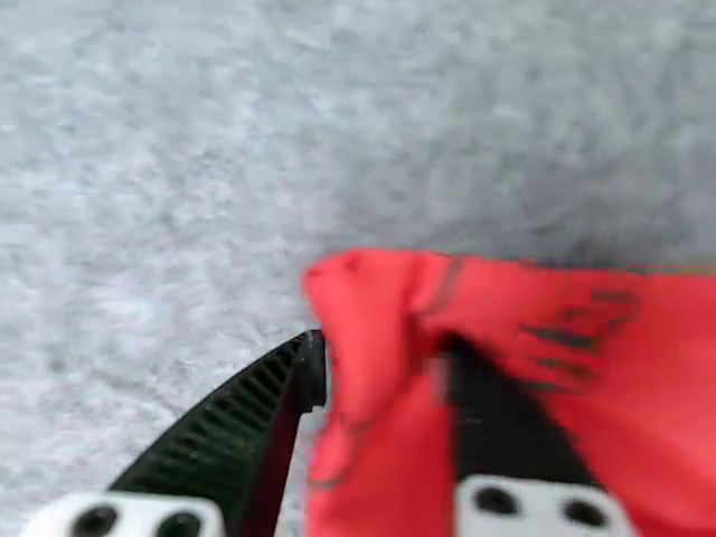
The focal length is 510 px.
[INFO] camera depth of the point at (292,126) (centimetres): 11.1
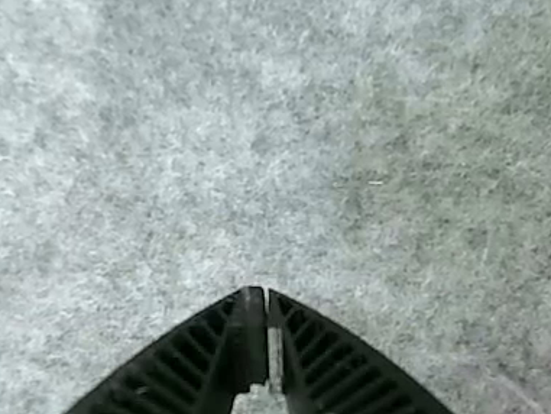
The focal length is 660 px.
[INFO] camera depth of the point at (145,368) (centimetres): 10.5
